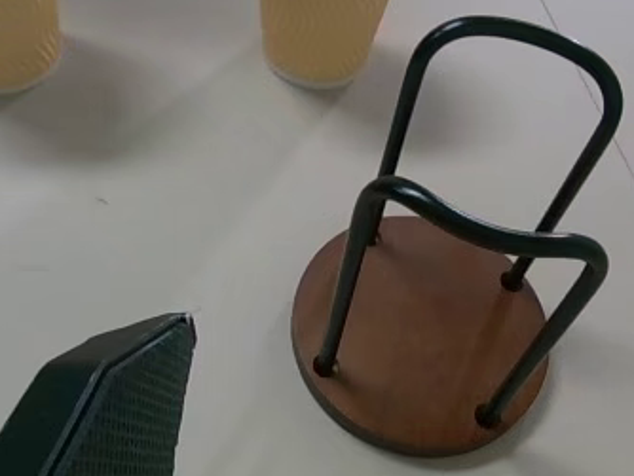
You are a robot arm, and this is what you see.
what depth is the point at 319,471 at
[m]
It's about 0.263 metres away.
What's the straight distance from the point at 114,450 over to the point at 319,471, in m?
They're about 0.198 metres apart.
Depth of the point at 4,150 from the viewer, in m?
Its depth is about 0.325 metres.
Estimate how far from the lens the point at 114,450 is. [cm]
About 7.6 centimetres from the camera.
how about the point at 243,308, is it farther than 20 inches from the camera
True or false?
false
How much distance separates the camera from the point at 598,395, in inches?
Around 11.5 inches.
